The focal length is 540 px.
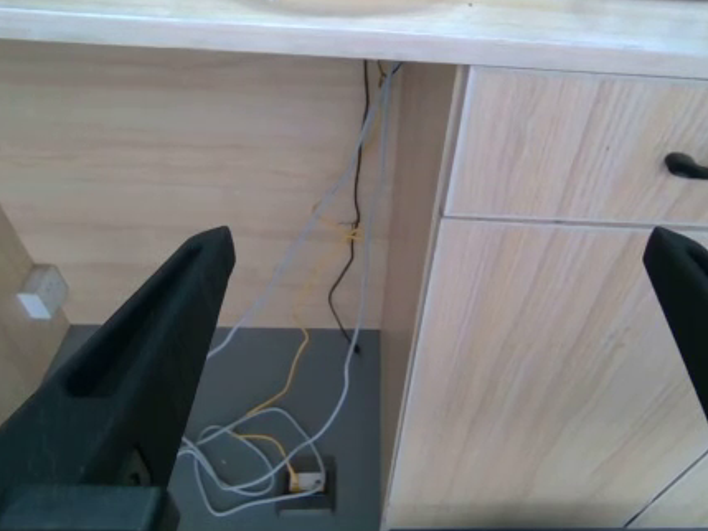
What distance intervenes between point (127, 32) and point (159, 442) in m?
0.32

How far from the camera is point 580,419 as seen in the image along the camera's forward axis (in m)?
0.69

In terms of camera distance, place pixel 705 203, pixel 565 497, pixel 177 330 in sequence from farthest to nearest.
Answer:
pixel 565 497 → pixel 705 203 → pixel 177 330

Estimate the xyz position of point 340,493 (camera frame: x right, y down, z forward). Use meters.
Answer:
(-0.022, 0.449, 1.106)

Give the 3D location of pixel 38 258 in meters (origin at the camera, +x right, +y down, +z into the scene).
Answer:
(-0.643, -0.014, 1.220)

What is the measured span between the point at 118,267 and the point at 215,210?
29.2 cm

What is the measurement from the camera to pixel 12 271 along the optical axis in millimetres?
1154

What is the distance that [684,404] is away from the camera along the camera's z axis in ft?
2.14

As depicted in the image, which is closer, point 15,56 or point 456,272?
point 456,272

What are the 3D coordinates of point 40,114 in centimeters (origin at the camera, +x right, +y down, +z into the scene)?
(-51.0, -24.8, 97.2)

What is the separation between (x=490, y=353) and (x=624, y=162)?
0.26m

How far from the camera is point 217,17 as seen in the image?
35.2cm

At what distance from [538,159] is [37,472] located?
15.31 inches

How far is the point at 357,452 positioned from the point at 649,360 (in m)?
0.70

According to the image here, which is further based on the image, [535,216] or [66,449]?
[535,216]

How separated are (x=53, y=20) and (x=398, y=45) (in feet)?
0.67

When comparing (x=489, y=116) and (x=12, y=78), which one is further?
(x=12, y=78)

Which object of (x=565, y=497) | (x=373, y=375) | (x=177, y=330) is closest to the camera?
(x=177, y=330)

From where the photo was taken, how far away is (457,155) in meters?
0.40

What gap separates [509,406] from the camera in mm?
666

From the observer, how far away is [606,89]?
0.36m

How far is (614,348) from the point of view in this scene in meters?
0.57

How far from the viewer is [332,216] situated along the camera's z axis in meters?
1.10
